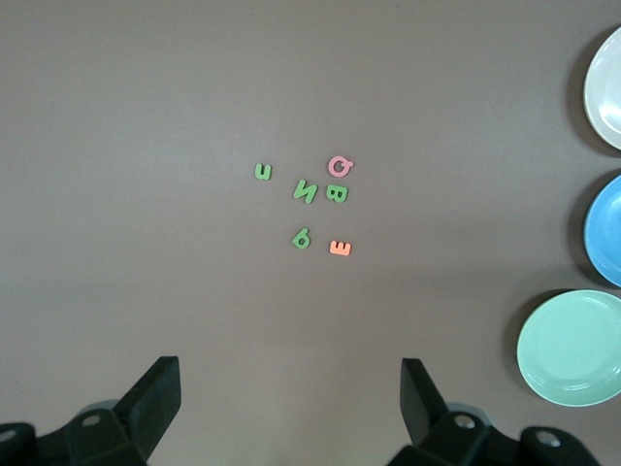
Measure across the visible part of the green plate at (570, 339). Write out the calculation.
Actual size ≈ 18.9 cm
Edges: (569, 292), (569, 405)
Size in the image = 405 − 292 = 113 px
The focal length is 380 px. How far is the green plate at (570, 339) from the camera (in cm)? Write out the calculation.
Depth = focal length × actual size / size in the image = 380 × 18.9 / 113 = 63.6 cm
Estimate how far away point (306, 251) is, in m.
0.628
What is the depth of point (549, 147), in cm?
58.4
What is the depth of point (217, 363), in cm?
66.5
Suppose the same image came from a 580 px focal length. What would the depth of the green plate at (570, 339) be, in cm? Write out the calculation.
Depth = focal length × actual size / size in the image = 580 × 18.9 / 113 = 97.0 cm
